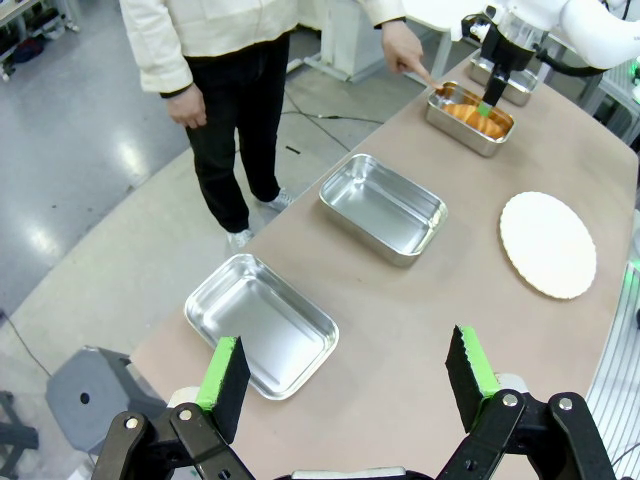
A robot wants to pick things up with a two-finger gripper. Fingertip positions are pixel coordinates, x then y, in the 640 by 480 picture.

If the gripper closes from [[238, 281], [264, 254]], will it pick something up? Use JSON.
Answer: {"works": false, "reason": "slips"}

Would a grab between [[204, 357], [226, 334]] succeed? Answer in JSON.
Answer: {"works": true}

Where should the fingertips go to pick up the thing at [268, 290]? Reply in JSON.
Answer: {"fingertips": [[273, 303], [280, 268]]}

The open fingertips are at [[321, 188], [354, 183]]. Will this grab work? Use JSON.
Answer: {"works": false, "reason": "slips"}

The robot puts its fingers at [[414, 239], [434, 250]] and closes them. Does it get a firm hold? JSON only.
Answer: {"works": true}

